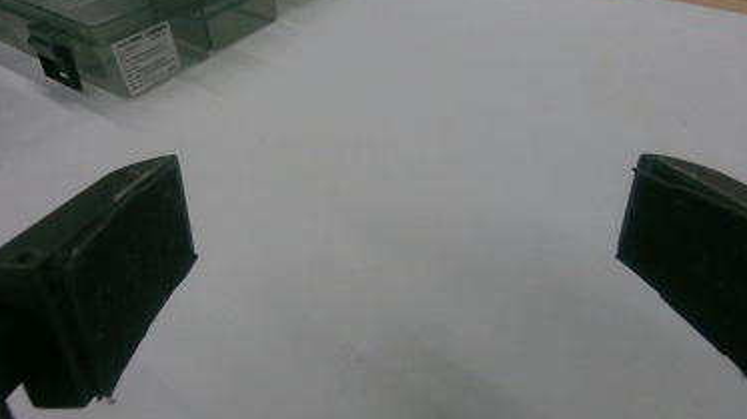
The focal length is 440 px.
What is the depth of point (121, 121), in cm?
22.2
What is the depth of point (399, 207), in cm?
18.2
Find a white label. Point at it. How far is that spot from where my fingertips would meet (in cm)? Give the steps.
Where the fingertips would meet: at (408, 205), depth ~ 11.2 cm
White label: at (145, 51), depth ~ 22.7 cm
Forward = object depth - fingertip depth = 22.7 - 11.2 = 11.5 cm
Right of the fingertips ~ -12.9 cm
Down from the fingertips ~ -7.4 cm
Straight-line distance = sqrt(forward**2 + right**2 + down**2) = sqrt(11.5**2 + (-12.9)**2 + (-7.4)**2) = 18.8 cm
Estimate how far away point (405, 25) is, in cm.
30.8
